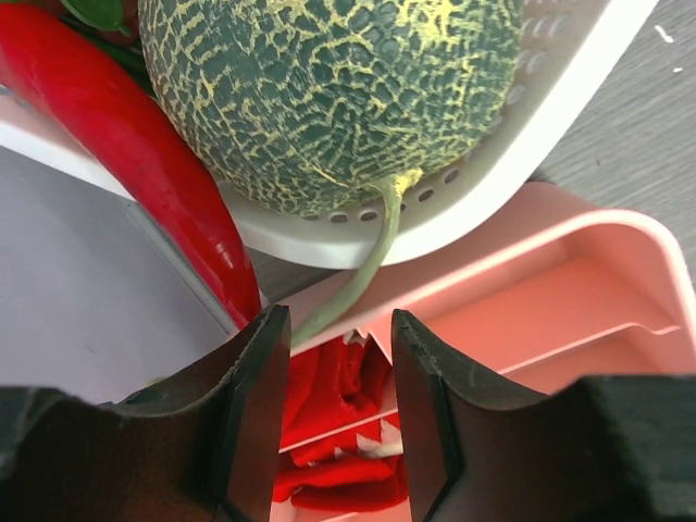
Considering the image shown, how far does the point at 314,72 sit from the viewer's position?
0.096 m

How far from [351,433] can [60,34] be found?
0.211m

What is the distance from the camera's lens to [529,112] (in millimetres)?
132

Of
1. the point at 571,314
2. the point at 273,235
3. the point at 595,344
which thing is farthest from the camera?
the point at 595,344

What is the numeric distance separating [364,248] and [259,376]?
0.235 feet

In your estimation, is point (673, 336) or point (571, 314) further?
point (571, 314)

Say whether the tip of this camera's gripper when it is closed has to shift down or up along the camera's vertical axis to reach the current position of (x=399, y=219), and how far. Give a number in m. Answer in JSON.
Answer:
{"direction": "up", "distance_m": 0.034}

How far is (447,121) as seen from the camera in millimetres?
113

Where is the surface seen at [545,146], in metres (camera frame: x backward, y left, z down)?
(-0.132, -0.061, -0.036)

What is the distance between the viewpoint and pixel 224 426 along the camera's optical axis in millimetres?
69

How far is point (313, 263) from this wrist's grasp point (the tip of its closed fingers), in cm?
2.2

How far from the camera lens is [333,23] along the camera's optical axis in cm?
9.0

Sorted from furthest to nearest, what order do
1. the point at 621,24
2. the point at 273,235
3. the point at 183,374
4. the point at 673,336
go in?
1. the point at 673,336
2. the point at 273,235
3. the point at 621,24
4. the point at 183,374

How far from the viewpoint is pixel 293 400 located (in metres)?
0.197

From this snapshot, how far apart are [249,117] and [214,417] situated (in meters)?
0.072

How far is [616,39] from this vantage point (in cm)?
11.9

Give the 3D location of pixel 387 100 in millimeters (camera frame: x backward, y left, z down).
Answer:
(-101, -9, -39)

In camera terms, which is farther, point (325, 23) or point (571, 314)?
point (571, 314)

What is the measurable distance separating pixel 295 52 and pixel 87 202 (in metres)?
0.243

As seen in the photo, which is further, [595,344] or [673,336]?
[595,344]

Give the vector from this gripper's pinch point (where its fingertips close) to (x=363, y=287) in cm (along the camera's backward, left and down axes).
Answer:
(-0.8, -0.9, -0.9)

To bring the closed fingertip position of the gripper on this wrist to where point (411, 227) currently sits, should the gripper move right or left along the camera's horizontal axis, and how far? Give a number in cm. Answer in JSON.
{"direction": "right", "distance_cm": 2.5}

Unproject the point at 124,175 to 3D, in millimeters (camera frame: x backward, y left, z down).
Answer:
(-133, 70, -28)

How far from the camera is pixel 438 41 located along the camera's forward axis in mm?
96

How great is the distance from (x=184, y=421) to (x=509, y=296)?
218mm

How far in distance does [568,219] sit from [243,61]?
4.54 inches

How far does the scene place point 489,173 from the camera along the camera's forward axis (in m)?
0.137
